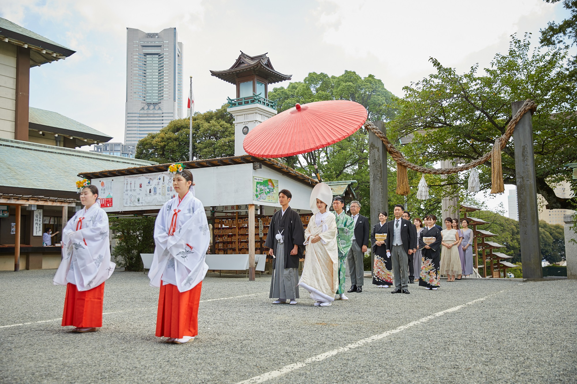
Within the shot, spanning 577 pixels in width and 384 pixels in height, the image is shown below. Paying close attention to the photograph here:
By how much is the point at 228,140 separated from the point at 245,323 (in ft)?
80.0

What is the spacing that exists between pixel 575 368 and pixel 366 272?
12.0 meters

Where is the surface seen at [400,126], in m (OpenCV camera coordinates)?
(3.65, -2.16, 14.27)

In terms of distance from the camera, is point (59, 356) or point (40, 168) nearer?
point (59, 356)

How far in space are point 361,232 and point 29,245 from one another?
15.2 meters

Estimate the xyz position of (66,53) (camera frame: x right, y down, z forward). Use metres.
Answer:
(-11.21, -7.02, 22.02)

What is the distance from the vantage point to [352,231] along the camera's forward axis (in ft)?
27.0

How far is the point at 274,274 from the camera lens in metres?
7.30

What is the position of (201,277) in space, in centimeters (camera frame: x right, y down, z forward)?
(-86, 84, 429)

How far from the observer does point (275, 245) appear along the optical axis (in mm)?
7301

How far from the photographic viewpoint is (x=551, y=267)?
2795 cm

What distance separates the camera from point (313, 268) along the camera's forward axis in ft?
22.6

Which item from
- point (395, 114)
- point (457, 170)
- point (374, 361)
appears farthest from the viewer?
point (395, 114)

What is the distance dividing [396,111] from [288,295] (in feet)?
84.8

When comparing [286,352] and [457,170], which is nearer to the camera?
[286,352]

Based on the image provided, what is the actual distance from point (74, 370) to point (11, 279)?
458 inches

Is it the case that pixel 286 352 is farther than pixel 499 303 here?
No

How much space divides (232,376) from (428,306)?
4322 mm

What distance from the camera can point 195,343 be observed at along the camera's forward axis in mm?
4082

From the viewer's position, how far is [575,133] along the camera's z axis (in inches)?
483

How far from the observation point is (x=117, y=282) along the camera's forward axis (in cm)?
1191

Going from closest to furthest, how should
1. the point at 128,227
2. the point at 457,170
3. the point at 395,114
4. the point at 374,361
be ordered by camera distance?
the point at 374,361 < the point at 457,170 < the point at 128,227 < the point at 395,114

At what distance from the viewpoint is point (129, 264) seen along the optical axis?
680 inches
